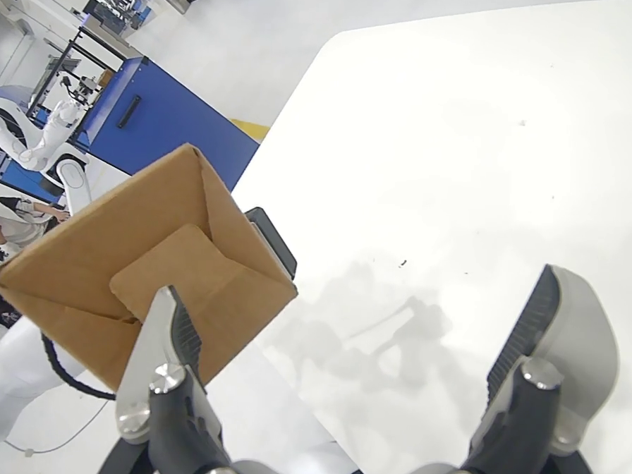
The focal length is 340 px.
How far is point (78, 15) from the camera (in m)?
4.824
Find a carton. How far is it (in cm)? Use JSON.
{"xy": [86, 269], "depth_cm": 12.1}
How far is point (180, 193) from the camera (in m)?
0.135
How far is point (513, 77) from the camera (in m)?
0.415
